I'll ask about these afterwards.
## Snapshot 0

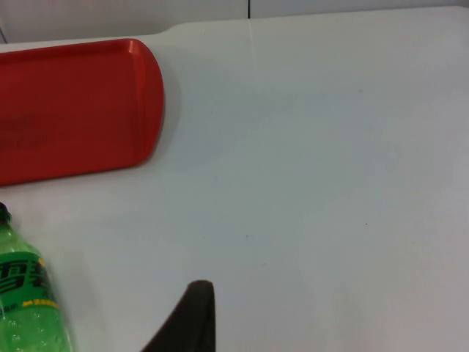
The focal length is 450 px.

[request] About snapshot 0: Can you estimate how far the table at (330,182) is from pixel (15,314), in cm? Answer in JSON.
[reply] {"estimate_cm": 33.7}
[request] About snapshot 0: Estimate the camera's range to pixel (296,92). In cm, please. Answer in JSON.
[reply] {"estimate_cm": 61.1}
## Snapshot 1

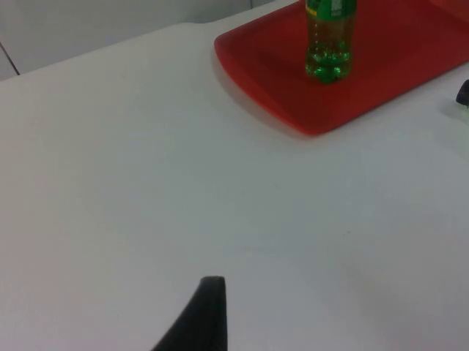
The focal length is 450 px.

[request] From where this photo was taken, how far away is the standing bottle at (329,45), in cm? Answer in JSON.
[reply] {"estimate_cm": 56.3}
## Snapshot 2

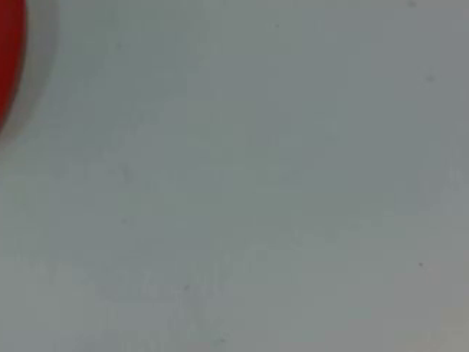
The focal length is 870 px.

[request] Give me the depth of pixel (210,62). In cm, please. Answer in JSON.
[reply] {"estimate_cm": 57.7}
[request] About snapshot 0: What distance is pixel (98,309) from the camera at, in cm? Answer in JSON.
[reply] {"estimate_cm": 41.7}
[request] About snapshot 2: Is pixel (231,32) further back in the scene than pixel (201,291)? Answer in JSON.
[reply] {"estimate": true}
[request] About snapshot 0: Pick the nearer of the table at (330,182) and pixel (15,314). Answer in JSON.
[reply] {"estimate": "pixel (15,314)"}
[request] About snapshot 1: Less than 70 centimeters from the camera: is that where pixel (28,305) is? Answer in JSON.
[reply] {"estimate": true}
